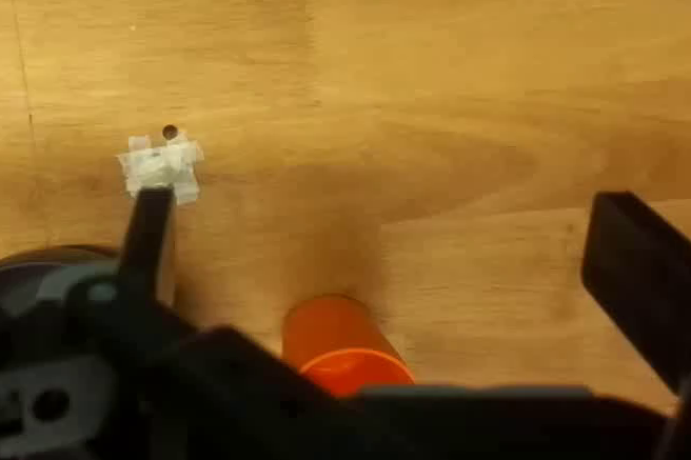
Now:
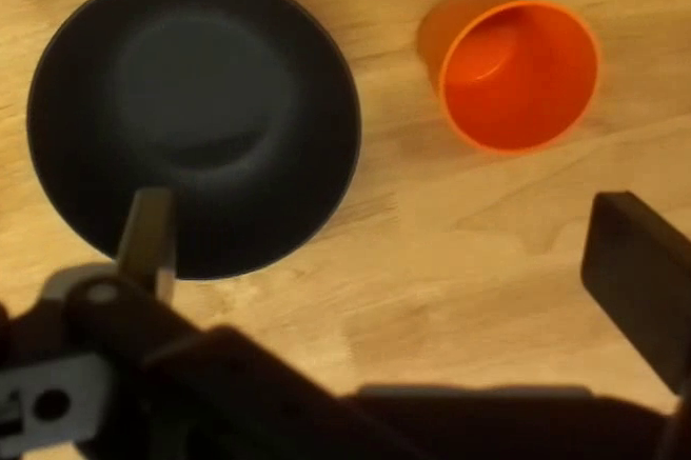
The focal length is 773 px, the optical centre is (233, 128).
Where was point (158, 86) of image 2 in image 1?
hidden
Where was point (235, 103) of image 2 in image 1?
hidden
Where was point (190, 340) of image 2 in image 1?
on the gripper
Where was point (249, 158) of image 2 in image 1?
hidden
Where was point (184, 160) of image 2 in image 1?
hidden
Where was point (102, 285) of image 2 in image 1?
on the gripper
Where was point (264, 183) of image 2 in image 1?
hidden
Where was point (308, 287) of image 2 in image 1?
out of view
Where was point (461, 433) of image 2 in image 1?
on the gripper
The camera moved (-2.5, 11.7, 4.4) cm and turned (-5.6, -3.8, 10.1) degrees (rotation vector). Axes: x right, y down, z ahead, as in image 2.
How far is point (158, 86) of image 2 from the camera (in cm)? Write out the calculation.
Same point in image 1: hidden, so can't triangulate
Depth by eye ≈ 45.0 cm
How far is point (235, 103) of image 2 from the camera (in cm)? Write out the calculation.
Same point in image 1: hidden, so can't triangulate
Depth by eye ≈ 45.4 cm
